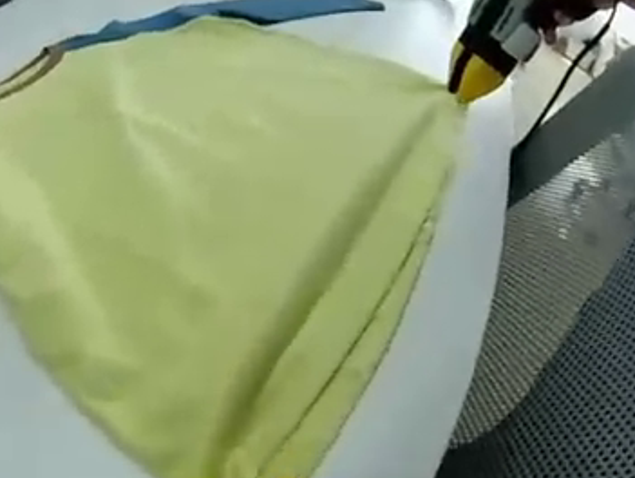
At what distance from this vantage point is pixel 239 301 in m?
0.155

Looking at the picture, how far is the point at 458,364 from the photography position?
15.4 centimetres

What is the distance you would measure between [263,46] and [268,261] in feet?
0.845

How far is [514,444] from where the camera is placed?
0.126 meters

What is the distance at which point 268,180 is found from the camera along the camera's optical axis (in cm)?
20.5

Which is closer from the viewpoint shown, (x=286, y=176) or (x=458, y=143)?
(x=286, y=176)

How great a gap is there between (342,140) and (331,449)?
180 mm

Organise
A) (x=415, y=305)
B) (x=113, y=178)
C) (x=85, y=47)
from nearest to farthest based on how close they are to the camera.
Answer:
(x=415, y=305)
(x=113, y=178)
(x=85, y=47)

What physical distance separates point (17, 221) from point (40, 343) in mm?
80

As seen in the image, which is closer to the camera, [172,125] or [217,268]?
[217,268]

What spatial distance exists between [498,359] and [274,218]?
12.6cm

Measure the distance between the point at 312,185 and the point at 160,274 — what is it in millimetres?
94

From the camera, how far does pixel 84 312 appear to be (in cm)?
13.9

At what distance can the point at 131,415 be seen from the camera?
116 millimetres

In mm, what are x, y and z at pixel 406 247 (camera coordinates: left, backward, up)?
(-45, -190, -3)

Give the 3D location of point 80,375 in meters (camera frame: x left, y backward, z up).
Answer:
(0.092, -0.122, -0.052)

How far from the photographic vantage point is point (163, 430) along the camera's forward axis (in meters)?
0.115

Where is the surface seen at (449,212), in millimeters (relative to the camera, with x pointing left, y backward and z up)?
(-77, -213, 17)

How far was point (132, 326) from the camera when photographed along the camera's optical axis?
0.457 feet

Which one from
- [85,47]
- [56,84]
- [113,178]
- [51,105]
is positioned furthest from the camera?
[85,47]

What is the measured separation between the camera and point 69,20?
1.391 ft

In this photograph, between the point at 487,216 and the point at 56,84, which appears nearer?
the point at 487,216

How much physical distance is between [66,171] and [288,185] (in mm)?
134
